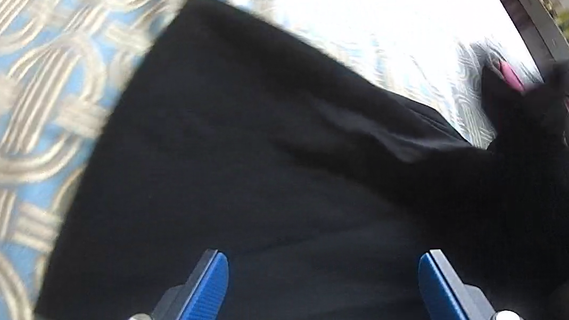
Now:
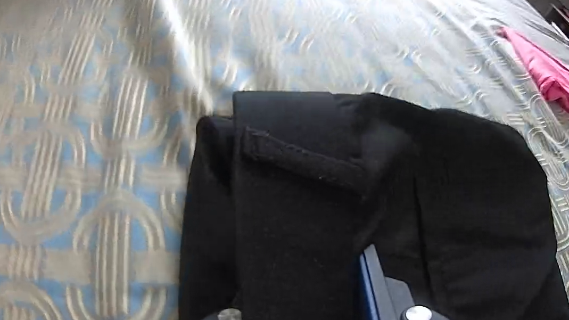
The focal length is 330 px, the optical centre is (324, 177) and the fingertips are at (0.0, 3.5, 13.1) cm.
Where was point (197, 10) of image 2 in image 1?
out of view
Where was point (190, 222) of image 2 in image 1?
[137, 89]
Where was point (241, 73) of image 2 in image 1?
out of view
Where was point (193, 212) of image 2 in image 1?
[144, 79]
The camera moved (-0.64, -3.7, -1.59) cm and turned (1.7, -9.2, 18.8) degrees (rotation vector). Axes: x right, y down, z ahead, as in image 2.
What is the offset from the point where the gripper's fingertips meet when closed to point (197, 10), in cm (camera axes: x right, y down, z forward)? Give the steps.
Same point in image 1: out of view, so can't triangulate
Estimated depth: about 25.2 cm
Right of the camera: about -11.3 cm
Down from the camera: about -14.9 cm
Offset = (right, down, depth) - fingertips = (-11.3, -14.9, 25.2) - (0.0, 3.5, 13.1) = (-11.3, -18.4, 12.1) cm
Is that point where the fingertips would close? no
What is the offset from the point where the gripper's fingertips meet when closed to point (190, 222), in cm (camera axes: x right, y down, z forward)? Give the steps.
Same point in image 1: (137, 89)
Lens distortion: too large to triangulate
Estimated depth: about 15.6 cm
Right of the camera: about -6.8 cm
Down from the camera: about 2.3 cm
Offset = (right, down, depth) - fingertips = (-6.8, 2.3, 15.6) - (0.0, 3.5, 13.1) = (-6.8, -1.2, 2.5) cm
Is that point where the fingertips would close? no
